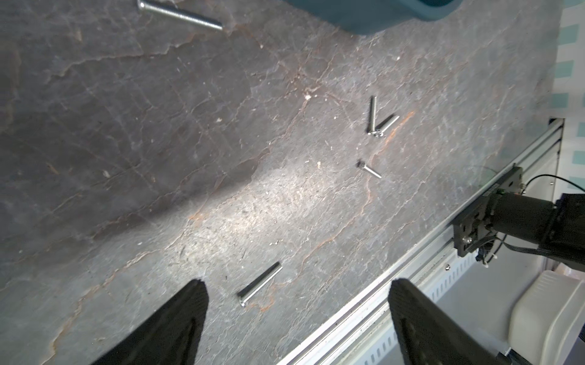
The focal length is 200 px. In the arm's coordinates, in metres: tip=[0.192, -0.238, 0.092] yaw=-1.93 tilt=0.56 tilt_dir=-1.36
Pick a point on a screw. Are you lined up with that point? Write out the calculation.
Screw: at (362, 165)
Spot straight below the gripper: (249, 228)
Error right in the image ≈ 0.111 m
Error up in the image ≈ 0.042 m
Image right, in the arm's axes = (cos(yaw), sin(yaw)) = (cos(-1.93), sin(-1.93)) = (-0.352, -0.936)
Image up, in the arm's axes = (-sin(yaw), cos(yaw)) = (0.936, -0.352)
Move = error right × image right + error up × image up = 0.111 × (-0.352, -0.936) + 0.042 × (0.936, -0.352) = (0.000, -0.119) m
Target = tip + move = (0.192, -0.238) + (0.000, -0.119) = (0.192, -0.357) m
Length of the move = √(0.000² + (-0.119)²) = 0.119 m
Lined up (within 0.02 m)? 0.119 ≥ 0.02, so no
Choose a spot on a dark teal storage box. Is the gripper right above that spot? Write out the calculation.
Dark teal storage box: at (364, 17)
Spot straight below the gripper: (249, 228)
Error right in the image ≈ 0.071 m
Error up in the image ≈ 0.140 m
Image right, in the arm's axes = (cos(yaw), sin(yaw)) = (cos(-1.93), sin(-1.93)) = (-0.352, -0.936)
Image up, in the arm's axes = (-sin(yaw), cos(yaw)) = (0.936, -0.352)
Move = error right × image right + error up × image up = 0.071 × (-0.352, -0.936) + 0.140 × (0.936, -0.352) = (0.106, -0.116) m
Target = tip + move = (0.192, -0.238) + (0.106, -0.116) = (0.298, -0.354) m
Length of the move = √(0.106² + (-0.116)²) = 0.157 m
Lined up (within 0.02 m)? 0.157 ≥ 0.02, so no
